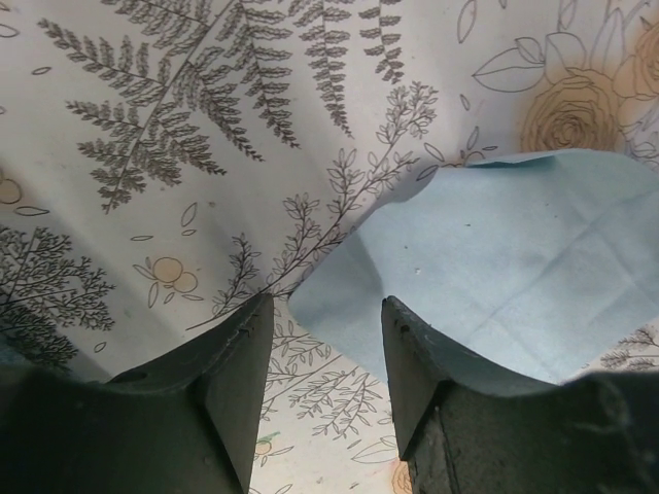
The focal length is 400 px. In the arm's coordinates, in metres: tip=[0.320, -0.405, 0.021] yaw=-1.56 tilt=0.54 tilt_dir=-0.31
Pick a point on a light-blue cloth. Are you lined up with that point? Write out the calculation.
Light-blue cloth: at (525, 254)
Where the gripper would land: (323, 295)
Offset right in the image ≈ 0.083 m
Offset up in the image ≈ 0.013 m
Image right, in the arm's axes = (cos(yaw), sin(yaw)) = (cos(-1.56), sin(-1.56)) = (0.011, -1.000)
Image up, in the arm's axes = (-sin(yaw), cos(yaw)) = (1.000, 0.011)
Move = offset right × image right + offset up × image up = 0.083 × (0.011, -1.000) + 0.013 × (1.000, 0.011) = (0.014, -0.083) m
Goal = tip + move = (0.320, -0.405) + (0.014, -0.083) = (0.334, -0.488) m
Length of the move = √(0.014² + (-0.083)²) = 0.084 m
Lined up (within 0.02 m)? 0.084 ≥ 0.02, so no
